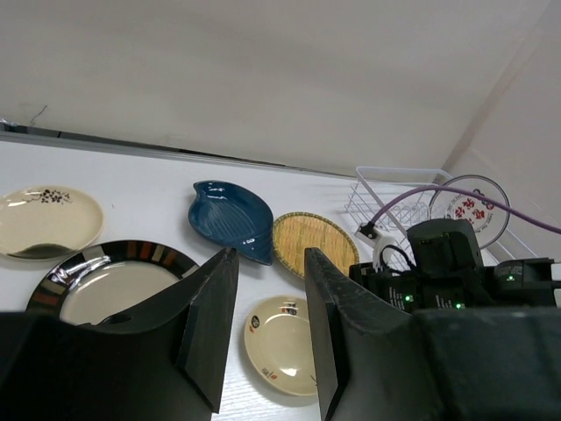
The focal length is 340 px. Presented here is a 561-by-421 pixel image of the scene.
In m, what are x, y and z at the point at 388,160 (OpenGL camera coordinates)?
(0.302, 0.156, -0.980)

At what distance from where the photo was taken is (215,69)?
67.0 cm

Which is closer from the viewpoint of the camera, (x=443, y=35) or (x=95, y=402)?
(x=95, y=402)

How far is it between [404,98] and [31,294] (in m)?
0.844

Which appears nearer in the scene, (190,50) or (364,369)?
(364,369)

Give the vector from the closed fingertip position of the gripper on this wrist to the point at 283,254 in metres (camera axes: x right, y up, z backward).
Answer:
(0.007, -0.053, -0.459)

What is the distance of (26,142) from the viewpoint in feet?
2.038

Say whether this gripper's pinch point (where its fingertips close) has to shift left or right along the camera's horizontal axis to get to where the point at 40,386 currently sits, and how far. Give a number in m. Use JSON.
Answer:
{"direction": "left", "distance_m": 0.019}

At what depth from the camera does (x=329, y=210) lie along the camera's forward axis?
2.565ft

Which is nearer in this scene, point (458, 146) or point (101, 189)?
point (101, 189)

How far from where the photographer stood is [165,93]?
2.209ft

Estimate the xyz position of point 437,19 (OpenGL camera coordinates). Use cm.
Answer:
(33.3, 42.1, -73.1)

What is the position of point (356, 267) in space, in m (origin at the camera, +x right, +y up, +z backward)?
(0.100, -0.071, -0.467)

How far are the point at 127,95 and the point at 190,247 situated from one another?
0.334 m

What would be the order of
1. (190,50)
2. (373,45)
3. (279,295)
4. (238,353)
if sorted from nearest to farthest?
(238,353), (279,295), (190,50), (373,45)

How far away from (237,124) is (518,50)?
725mm

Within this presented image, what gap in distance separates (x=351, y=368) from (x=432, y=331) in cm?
2.7

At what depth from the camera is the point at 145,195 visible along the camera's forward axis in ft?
2.033

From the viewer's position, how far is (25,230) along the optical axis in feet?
1.586

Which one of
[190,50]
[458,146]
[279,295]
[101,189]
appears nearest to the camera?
[279,295]

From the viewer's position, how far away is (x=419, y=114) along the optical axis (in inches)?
35.30

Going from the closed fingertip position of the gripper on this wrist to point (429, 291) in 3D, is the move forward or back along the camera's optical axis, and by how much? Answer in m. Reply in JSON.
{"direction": "forward", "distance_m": 0.262}

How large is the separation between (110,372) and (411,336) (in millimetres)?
41

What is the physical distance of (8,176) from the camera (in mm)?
547

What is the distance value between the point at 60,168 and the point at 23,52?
0.195 meters

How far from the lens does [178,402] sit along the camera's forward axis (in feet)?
0.237

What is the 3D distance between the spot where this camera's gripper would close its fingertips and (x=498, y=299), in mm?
328
